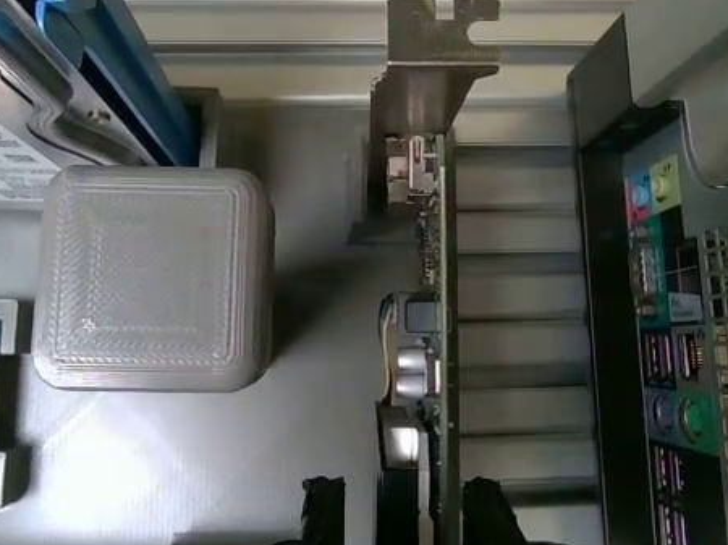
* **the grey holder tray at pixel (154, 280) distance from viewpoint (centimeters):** 8
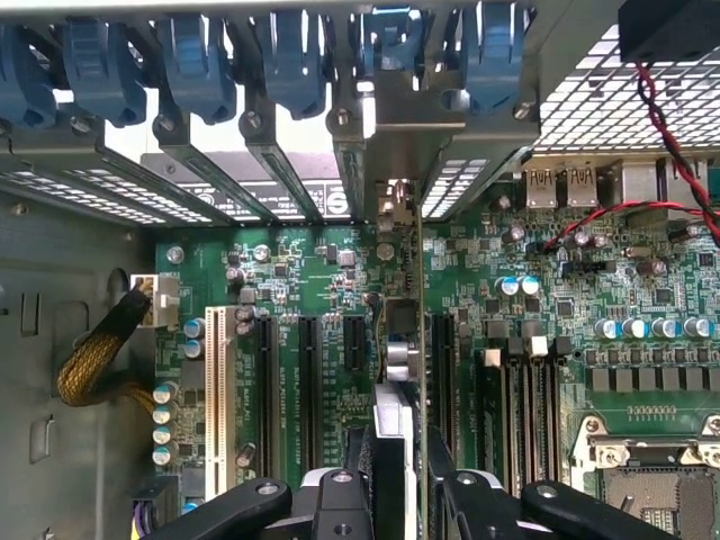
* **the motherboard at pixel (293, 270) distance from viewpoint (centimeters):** 21
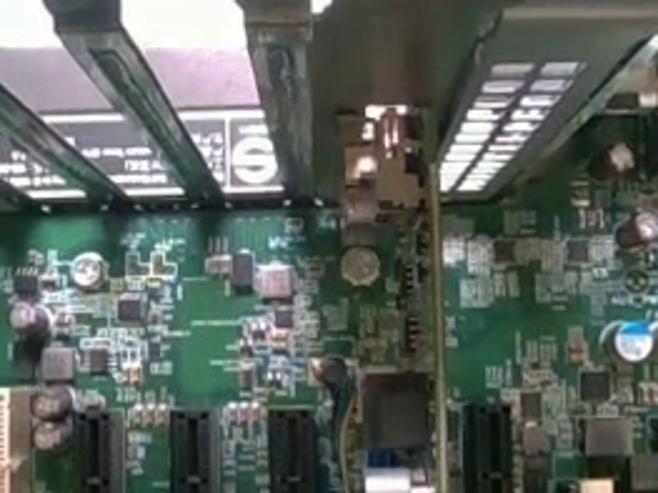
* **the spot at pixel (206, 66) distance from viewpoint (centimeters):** 22
